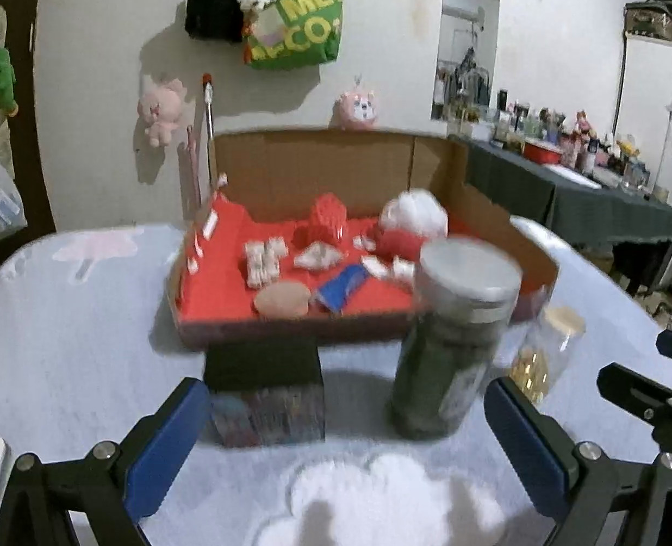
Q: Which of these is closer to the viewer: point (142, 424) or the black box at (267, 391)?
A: Point (142, 424) is closest.
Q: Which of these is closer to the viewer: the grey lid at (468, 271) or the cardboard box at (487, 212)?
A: The grey lid is closest.
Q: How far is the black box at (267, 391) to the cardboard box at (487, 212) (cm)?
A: Looks like 36.0 cm.
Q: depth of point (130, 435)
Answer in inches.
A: Roughly 2.7 in.
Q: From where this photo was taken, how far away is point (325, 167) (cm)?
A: 45.1 cm or so.
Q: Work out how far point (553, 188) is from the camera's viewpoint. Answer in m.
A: I'd estimate 0.771 m.
